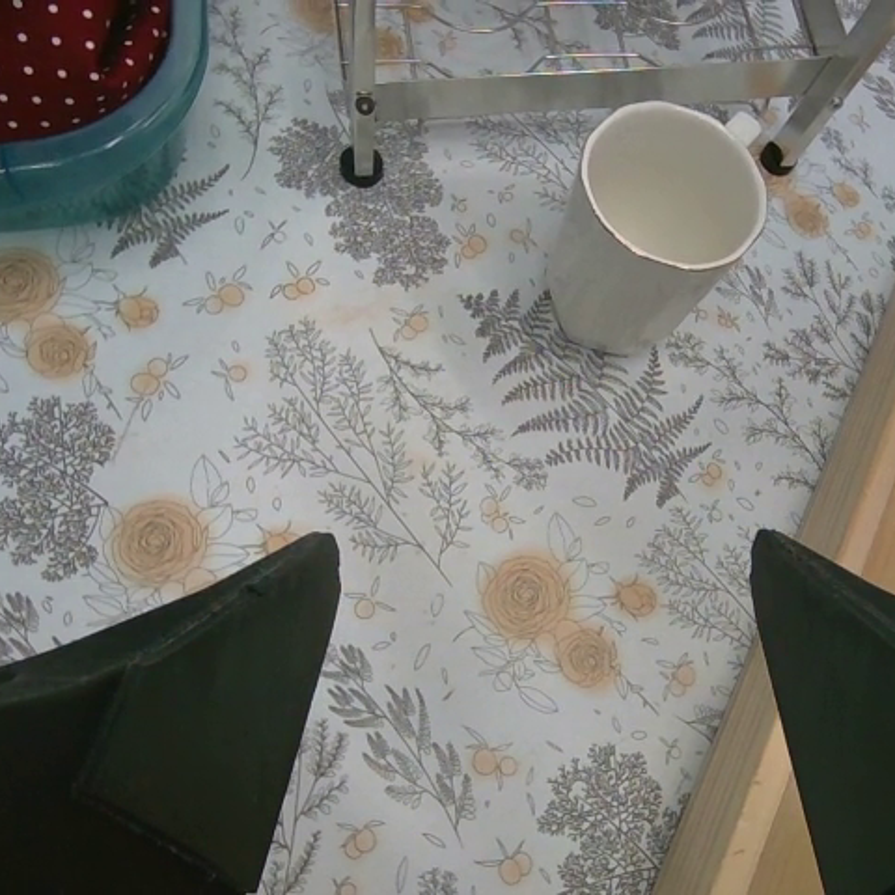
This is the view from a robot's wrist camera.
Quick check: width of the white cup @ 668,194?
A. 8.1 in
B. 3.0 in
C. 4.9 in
B
